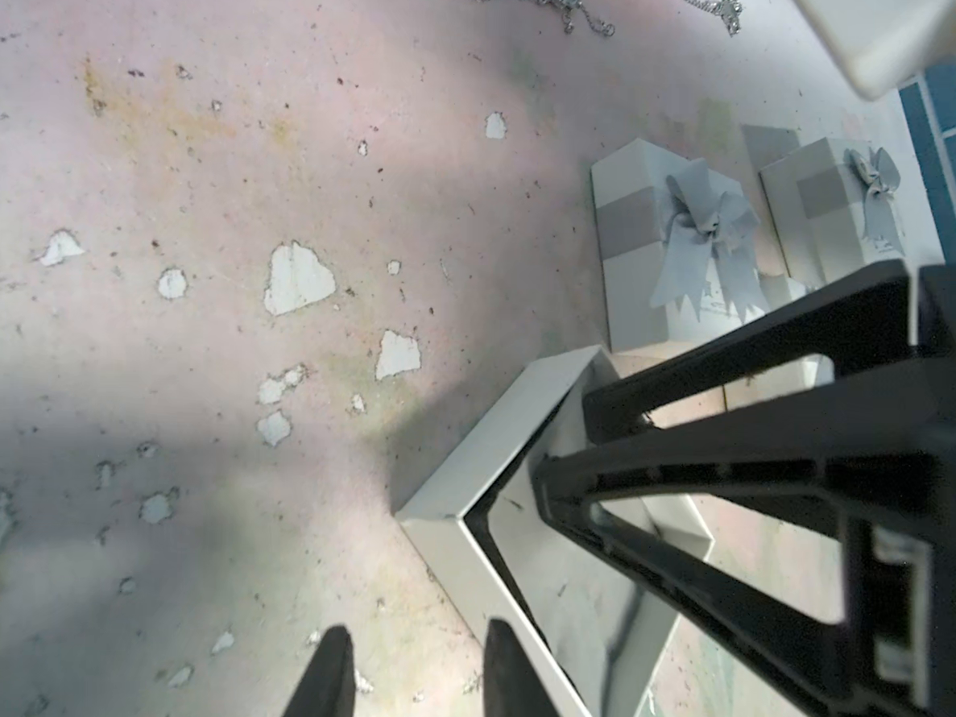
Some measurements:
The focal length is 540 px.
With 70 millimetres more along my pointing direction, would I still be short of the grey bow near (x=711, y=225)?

yes

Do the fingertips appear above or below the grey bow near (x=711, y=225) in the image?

In the image, the fingertips are below the grey bow near (x=711, y=225).

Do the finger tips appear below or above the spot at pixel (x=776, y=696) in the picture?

The finger tips appear above the spot at pixel (x=776, y=696) in the picture.

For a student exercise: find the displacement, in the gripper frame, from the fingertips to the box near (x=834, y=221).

That's 218 millimetres to the right, 4 millimetres up and 212 millimetres forward.

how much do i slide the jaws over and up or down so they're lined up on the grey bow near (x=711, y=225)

114 millimetres to the right and 25 millimetres up, then it's aligned.

